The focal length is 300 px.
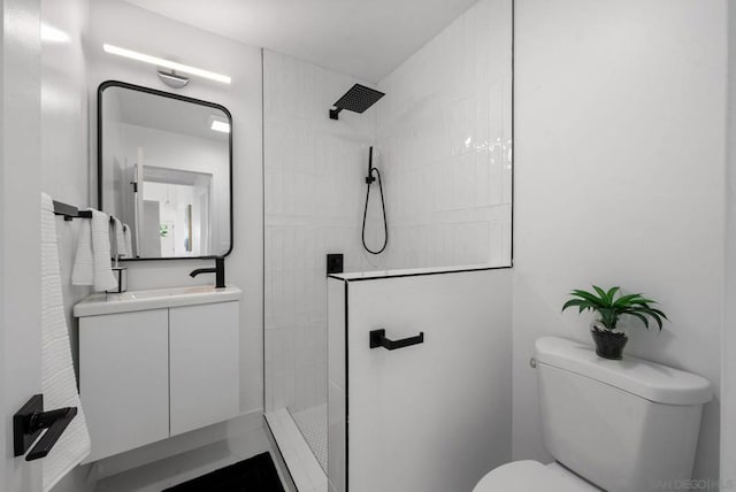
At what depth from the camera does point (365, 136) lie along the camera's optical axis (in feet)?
7.30

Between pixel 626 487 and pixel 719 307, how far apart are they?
0.58 m

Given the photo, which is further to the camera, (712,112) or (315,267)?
(315,267)

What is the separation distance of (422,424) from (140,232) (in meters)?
1.63

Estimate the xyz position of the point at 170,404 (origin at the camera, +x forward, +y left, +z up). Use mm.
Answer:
(1333, 881, -706)

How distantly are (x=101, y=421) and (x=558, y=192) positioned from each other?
205 cm

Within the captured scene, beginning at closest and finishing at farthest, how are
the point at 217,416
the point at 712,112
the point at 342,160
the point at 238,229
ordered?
1. the point at 712,112
2. the point at 217,416
3. the point at 238,229
4. the point at 342,160

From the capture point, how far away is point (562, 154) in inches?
46.4

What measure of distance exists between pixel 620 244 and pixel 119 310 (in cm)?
192

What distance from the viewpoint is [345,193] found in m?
2.14

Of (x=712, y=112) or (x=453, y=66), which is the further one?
(x=453, y=66)

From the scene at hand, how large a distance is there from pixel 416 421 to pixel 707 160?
119 cm

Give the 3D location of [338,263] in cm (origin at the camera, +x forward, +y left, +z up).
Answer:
(209, 21, -12)

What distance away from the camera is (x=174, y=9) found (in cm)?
155

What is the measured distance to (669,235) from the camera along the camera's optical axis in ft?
3.02

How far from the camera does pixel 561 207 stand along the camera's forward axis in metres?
1.19

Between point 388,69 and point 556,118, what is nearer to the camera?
point 556,118

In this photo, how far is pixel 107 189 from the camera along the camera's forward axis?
1.47 meters

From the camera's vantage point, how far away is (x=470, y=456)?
3.95ft

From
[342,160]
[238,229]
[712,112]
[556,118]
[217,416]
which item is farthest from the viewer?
[342,160]

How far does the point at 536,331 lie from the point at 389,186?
1288 millimetres

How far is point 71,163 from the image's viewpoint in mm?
1164

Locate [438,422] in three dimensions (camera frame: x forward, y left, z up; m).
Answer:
(1.10, -0.26, -0.65)
